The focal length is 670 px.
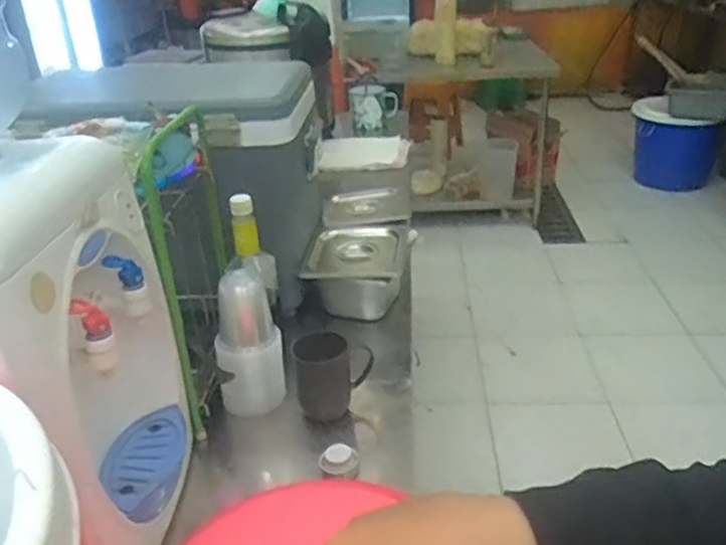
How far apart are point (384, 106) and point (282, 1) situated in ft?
1.43

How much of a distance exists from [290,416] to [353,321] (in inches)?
10.11

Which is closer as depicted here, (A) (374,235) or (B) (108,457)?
(B) (108,457)

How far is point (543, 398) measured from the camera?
2.09m

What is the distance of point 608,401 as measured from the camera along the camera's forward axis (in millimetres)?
2023

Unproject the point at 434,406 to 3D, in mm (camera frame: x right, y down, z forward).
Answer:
(218, 408, 2048)

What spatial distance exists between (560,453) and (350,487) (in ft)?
4.91

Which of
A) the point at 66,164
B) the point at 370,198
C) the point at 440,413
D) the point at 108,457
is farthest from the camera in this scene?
the point at 440,413

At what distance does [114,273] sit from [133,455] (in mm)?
206

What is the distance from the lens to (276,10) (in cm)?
188.5

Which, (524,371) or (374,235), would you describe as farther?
(524,371)

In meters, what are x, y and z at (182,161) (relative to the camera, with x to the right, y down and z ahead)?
(-0.228, -0.141, 0.853)

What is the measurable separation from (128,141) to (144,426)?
335mm

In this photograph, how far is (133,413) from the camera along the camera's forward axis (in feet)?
2.49

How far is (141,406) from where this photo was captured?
76.6 centimetres

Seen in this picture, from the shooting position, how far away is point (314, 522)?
2.246 ft

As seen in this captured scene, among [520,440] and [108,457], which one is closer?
[108,457]

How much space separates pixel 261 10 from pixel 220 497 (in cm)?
150.2

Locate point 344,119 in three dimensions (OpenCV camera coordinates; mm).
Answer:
(-63, -517, 2274)

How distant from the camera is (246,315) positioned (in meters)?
0.90

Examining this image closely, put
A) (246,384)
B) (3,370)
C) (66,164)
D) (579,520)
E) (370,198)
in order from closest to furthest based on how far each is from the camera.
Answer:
(579,520)
(3,370)
(66,164)
(246,384)
(370,198)

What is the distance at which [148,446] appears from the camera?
751 mm

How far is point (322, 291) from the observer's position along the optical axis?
1.14 m
